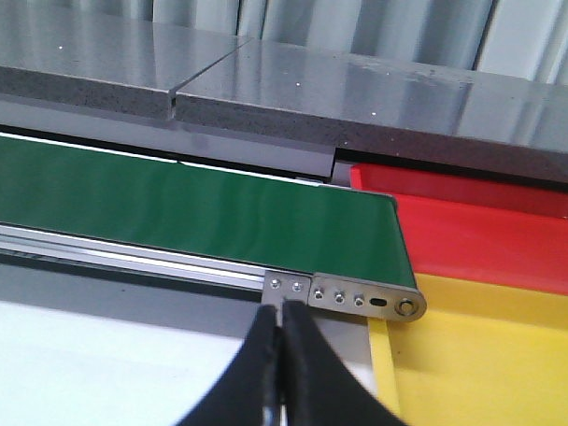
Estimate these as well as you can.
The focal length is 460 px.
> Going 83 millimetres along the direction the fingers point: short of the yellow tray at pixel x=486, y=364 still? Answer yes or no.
yes
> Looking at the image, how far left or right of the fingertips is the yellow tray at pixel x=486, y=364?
right by 157 millimetres
